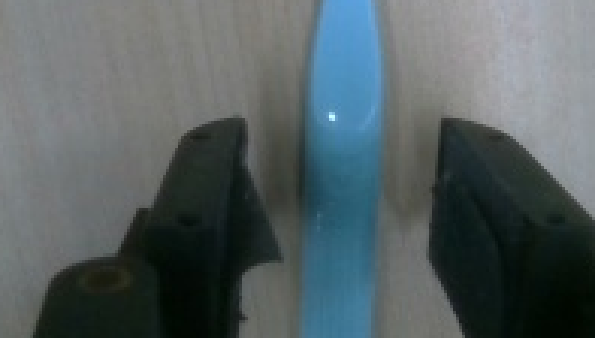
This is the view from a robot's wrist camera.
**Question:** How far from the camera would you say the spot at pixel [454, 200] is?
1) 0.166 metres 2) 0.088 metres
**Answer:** 2

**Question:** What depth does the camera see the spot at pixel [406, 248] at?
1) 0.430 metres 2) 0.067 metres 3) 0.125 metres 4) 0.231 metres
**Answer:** 3

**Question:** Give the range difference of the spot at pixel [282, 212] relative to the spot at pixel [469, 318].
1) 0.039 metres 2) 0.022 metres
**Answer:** 1

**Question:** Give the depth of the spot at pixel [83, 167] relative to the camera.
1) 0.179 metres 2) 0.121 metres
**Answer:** 2

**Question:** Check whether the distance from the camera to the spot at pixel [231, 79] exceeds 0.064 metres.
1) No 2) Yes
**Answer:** 2

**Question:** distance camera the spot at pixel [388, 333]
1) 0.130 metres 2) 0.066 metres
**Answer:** 1

